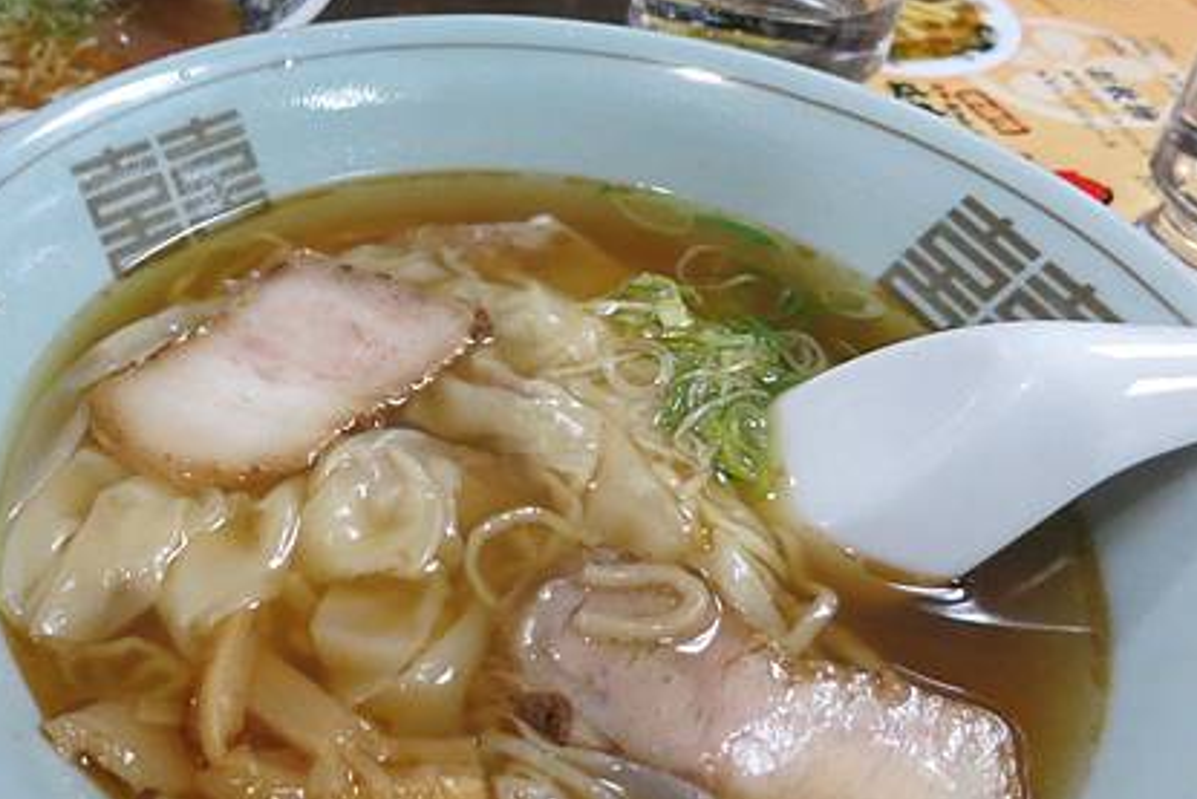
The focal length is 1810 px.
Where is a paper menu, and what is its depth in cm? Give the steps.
Location: (1054, 56)
Edges: (901, 21), (1181, 82)
Span in pixels = √((1181 − 901)² + (82 − 21)²) = 287 px
Real span ≈ 7.8 cm
Depth = focal length × real span / span in pixels = 1810 × 7.8 / 287 = 49.2 cm
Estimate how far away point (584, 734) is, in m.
0.303
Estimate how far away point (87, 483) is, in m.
0.329
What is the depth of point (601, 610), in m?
0.314
